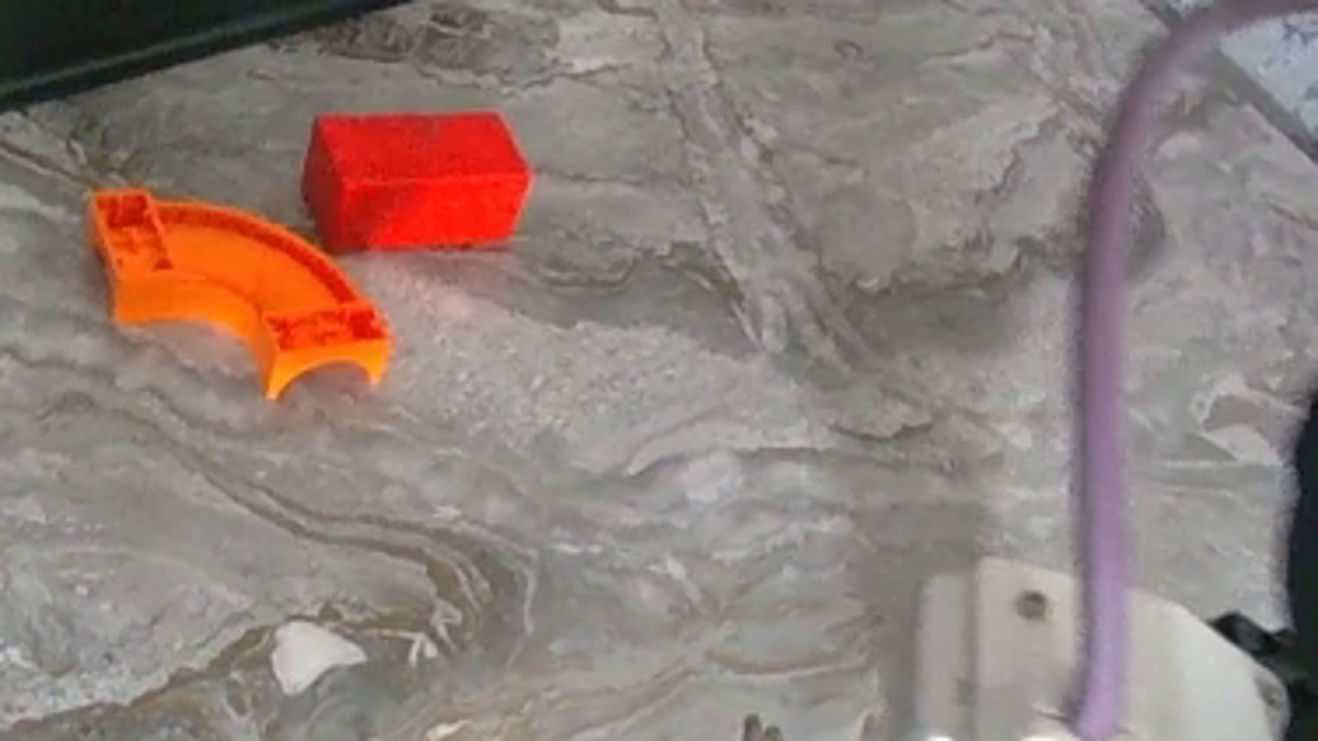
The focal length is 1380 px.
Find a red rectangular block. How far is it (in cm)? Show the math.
Position in the image: (396, 180)
Edge pixels: (302, 185), (529, 178)
Size in the image = √((529 - 302)² + (185 - 178)²) = 227 px
True size ≈ 6.7 cm
Distance = focal length · true size / size in the image = 1380 · 6.7 / 227 = 40.7 cm
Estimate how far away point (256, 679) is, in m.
0.323
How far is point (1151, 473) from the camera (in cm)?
49.7
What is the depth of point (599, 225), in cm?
46.6
